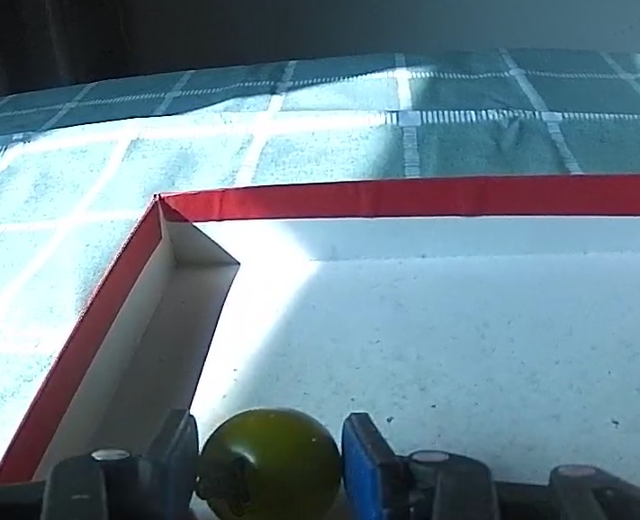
Report the point-to-point distance between the green tomato near (271, 472) and the red tray near (469, 200). Answer: 16.3cm
Is the red tray near (469, 200) set back farther from the camera than the green tomato near (271, 472)? Answer: yes
please estimate depth for point (124, 213) Answer: 33.7cm
distance camera point (459, 184) Answer: 26.8cm
In terms of distance from the camera, does point (5, 194) exceed point (604, 342)? Answer: yes
